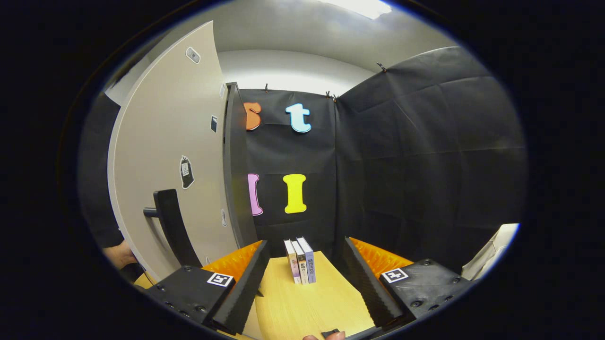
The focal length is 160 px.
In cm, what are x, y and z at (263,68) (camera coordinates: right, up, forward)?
(-36.4, 109.8, 104.2)

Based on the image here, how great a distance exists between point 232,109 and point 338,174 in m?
0.848

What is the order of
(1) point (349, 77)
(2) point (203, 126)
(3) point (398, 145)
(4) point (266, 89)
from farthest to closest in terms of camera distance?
1. (1) point (349, 77)
2. (4) point (266, 89)
3. (3) point (398, 145)
4. (2) point (203, 126)

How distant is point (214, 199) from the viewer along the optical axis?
274 mm

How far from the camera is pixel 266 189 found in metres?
0.933

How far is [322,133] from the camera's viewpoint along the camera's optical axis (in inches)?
41.63

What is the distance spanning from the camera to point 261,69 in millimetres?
1034

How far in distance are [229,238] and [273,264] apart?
54.7 centimetres

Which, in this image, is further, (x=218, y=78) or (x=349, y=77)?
(x=349, y=77)

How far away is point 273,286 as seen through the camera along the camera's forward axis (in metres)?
0.489

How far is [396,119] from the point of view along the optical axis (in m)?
0.562

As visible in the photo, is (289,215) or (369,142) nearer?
(369,142)

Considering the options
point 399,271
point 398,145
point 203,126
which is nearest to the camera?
point 399,271

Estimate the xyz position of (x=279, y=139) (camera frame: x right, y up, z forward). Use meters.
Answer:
(-0.156, 0.257, 0.956)

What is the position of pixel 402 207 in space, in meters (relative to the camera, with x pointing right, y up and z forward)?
(0.447, -0.173, 0.566)

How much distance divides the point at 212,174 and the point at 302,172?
0.756 m

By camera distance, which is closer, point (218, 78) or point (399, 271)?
point (399, 271)

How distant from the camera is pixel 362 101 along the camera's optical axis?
0.765 meters

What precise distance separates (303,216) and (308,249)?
48.9 centimetres

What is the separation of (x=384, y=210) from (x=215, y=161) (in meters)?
0.756

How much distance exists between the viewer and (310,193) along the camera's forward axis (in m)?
1.028

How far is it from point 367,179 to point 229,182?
0.703 meters

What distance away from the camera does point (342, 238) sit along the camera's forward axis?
99.5 cm
